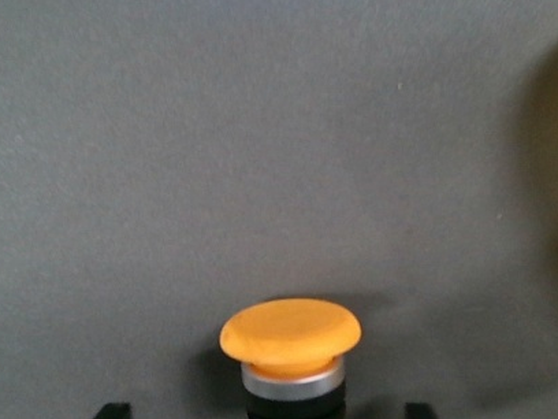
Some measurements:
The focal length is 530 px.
Between pixel 473,362 and pixel 291,336, the nearer to the camera turns out to be pixel 291,336.
Along the camera's viewing axis, pixel 48,140 is 0.162 metres out.
The camera sees pixel 405,300 at a depth of 0.165 metres.
Pixel 426,136 has a depth from the camera of 0.158 metres.
The camera is separated from pixel 497,254 by 0.161 metres.
In camera coordinates, pixel 226,185 has a depth of 0.162 metres.
Between pixel 426,136 and pixel 226,185, the distance is 0.062 metres.
